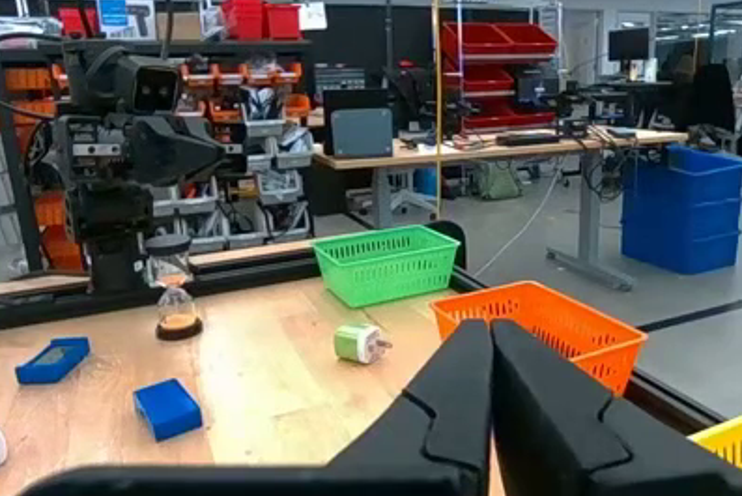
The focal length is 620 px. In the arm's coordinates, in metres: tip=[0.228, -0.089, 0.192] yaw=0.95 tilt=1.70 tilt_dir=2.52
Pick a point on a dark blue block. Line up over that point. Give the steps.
Dark blue block: pixel (169, 410)
Where the gripper would land: below the picture
Error right in the picture: about -0.213 m
Error up in the picture: about 0.307 m
Picture right, in the arm's axes = (cos(yaw), sin(yaw)) = (cos(0.95), sin(0.95)) = (0.582, 0.813)
Picture up, in the arm's axes = (-sin(yaw), cos(yaw)) = (-0.813, 0.582)
Move = error right * picture right + error up * picture up = -0.213 * (0.582, 0.813) + 0.307 * (-0.813, 0.582) = (-0.374, 0.006) m
Goal = tip + move = (0.228, -0.089) + (-0.374, 0.006) = (-0.146, -0.083) m
Length of the move = sqrt((-0.374)^2 + 0.006^2) = 0.374 m
Lined up to begin with (within 0.02 m)? 0.374 >= 0.02, so no
